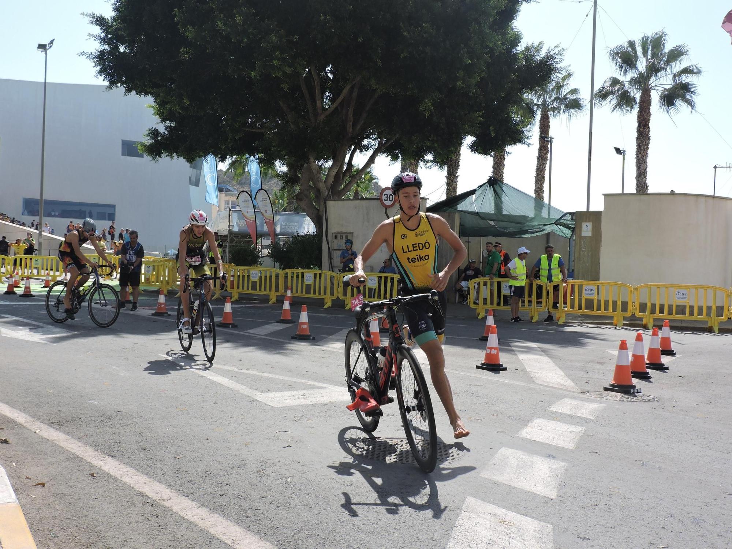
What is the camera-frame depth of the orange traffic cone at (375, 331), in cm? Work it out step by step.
Edge pixels: (373, 319), (376, 347)
Real size parallel to the image plane ≈ 29.1 cm
Size in pixels = √((376 - 373)² + (347 - 319)²) = 28 px
Focal length ≈ 690 px
Distance = focal length × real size / size in pixels = 690 × 29.1 / 28 = 717.1 cm
